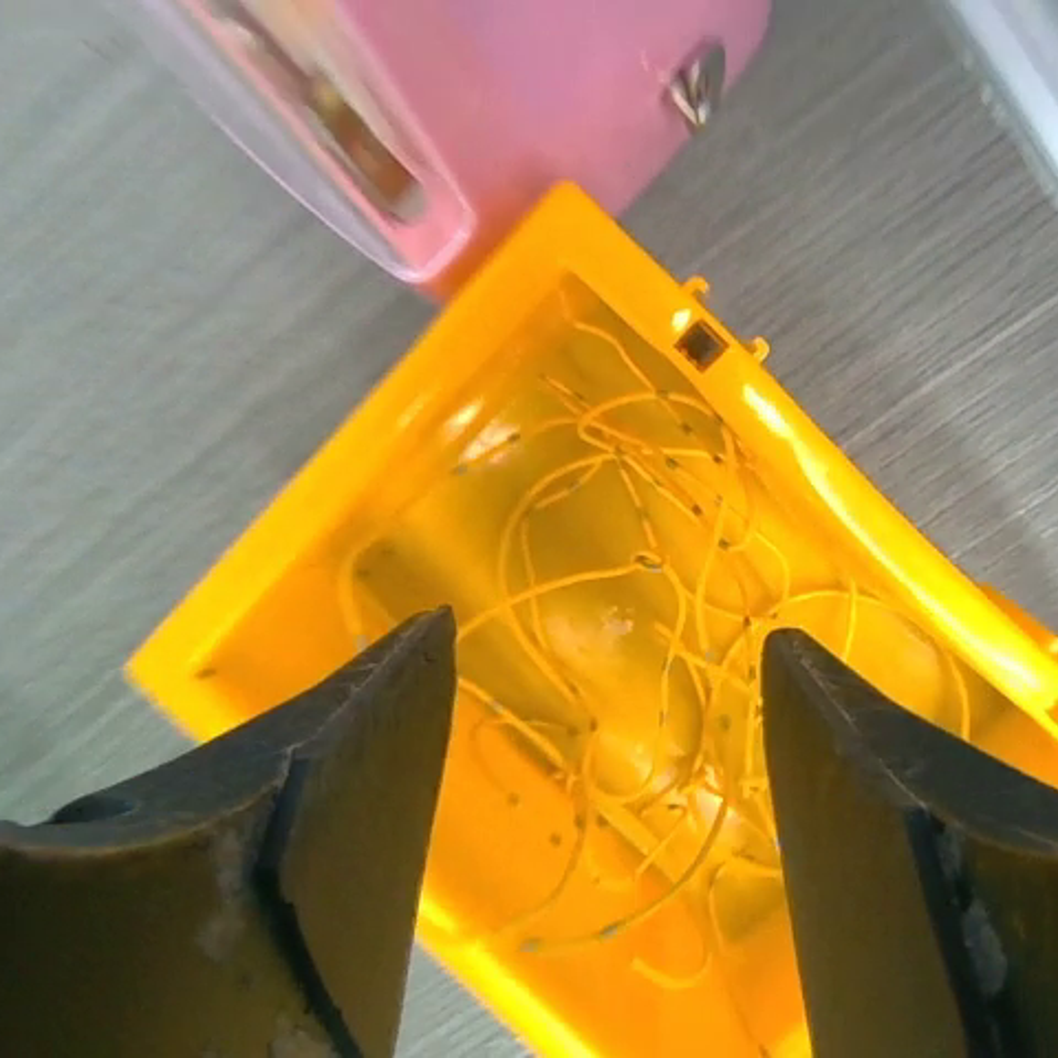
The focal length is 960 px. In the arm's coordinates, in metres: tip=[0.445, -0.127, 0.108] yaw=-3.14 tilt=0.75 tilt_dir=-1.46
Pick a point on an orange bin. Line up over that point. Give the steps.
Orange bin: at (580, 483)
Where the gripper would land: (645, 551)
Offset right in the picture ≈ -0.016 m
Offset up in the picture ≈ 0.016 m
Picture right, in the arm's axes = (cos(yaw), sin(yaw)) = (cos(-3.14), sin(-3.14)) = (-1.000, -0.002)
Picture up, in the arm's axes = (-sin(yaw), cos(yaw)) = (0.002, -1.000)
Move = offset right × picture right + offset up × picture up = -0.016 × (-1.000, -0.002) + 0.016 × (0.002, -1.000) = (0.016, -0.016) m
New position = tip + move = (0.445, -0.127) + (0.016, -0.016) = (0.461, -0.143) m
Length of the move = √(0.016² + (-0.016)²) = 0.023 m
Lined up before moving (within 0.02 m)? 0.023 ≥ 0.02, so no
